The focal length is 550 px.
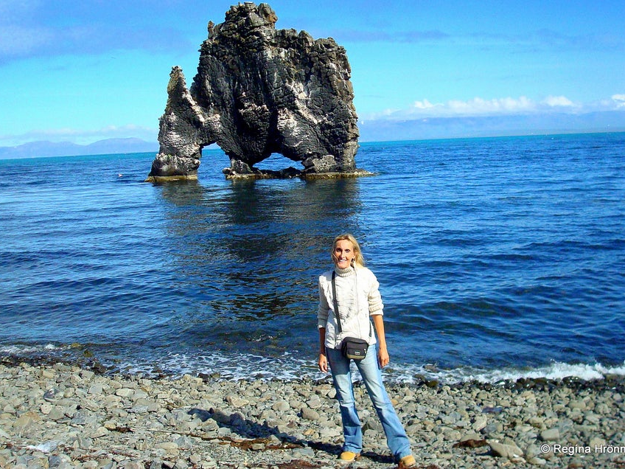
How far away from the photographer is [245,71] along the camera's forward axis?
194ft

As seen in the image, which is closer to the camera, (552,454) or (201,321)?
(552,454)

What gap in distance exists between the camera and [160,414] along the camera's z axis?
30.9ft

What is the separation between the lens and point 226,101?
202ft

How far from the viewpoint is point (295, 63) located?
57.9 meters

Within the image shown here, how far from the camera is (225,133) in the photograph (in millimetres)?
62341

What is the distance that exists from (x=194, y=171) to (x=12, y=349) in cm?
5418

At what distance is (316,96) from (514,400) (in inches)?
2012

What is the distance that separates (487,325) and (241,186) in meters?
43.6

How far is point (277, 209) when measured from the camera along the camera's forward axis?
124 feet

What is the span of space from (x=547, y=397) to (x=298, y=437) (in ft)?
15.2

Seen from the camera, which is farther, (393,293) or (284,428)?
(393,293)

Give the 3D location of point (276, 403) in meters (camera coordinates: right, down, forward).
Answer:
(-0.64, 2.97, 9.73)

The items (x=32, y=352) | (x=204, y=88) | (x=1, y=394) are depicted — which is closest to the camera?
(x=1, y=394)

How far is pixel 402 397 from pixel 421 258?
1220cm

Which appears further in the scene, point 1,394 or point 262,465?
point 1,394

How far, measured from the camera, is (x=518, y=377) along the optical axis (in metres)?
11.0

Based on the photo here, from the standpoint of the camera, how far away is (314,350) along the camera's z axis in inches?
509

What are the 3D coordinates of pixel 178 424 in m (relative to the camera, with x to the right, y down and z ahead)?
(-2.15, 3.05, 8.90)

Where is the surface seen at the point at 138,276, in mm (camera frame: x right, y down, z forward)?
(-6613, 1585, 21118)

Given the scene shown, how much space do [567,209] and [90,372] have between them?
28.5 meters

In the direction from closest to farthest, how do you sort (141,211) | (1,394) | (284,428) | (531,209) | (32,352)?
(284,428) → (1,394) → (32,352) → (531,209) → (141,211)

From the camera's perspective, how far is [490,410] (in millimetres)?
9365
